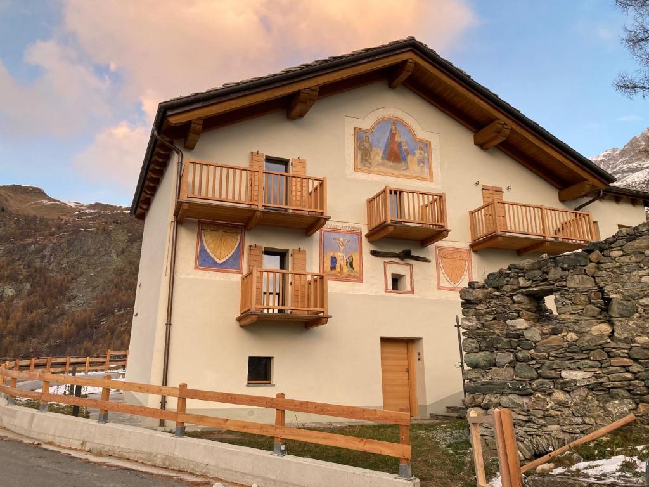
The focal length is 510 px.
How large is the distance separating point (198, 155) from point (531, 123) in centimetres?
1058

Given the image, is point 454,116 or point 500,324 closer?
point 500,324

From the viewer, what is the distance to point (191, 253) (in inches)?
504

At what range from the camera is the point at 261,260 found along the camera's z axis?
43.9 ft

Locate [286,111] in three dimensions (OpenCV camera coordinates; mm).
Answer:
(-1128, -3870, 14898)

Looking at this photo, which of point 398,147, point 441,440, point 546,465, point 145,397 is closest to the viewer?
point 546,465

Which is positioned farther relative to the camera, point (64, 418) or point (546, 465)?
point (64, 418)

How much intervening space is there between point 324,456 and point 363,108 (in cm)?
1120

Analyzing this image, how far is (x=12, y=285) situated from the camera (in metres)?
55.4

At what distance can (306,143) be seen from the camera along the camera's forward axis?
48.9 feet

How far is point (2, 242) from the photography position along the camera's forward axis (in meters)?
62.3

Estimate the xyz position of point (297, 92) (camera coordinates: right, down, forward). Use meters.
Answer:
(-0.76, -4.27, 14.30)

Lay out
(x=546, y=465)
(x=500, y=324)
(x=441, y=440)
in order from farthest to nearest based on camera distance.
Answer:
(x=441, y=440)
(x=500, y=324)
(x=546, y=465)

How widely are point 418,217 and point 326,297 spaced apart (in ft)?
14.0

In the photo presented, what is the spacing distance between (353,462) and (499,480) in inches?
84.6

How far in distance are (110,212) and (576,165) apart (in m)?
71.6

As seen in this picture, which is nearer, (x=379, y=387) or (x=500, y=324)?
(x=500, y=324)

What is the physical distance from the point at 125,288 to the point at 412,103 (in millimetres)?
46621

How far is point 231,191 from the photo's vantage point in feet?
44.3

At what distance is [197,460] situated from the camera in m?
7.24

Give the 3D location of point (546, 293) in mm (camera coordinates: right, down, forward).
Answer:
(3475, 780, 7941)

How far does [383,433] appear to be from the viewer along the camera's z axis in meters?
10.8

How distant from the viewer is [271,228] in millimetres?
13719
